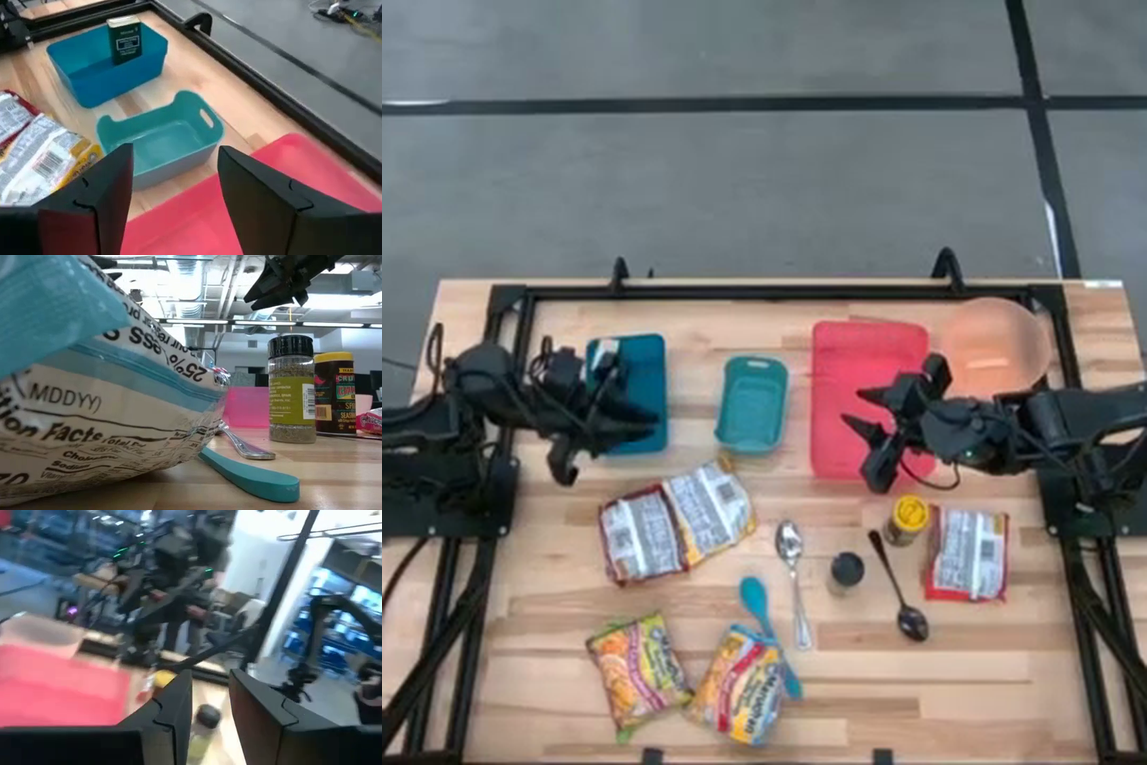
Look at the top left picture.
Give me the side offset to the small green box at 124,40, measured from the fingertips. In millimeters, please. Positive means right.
-64
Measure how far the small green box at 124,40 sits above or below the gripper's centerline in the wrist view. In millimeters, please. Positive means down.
-7
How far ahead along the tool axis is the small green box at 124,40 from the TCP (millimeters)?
403
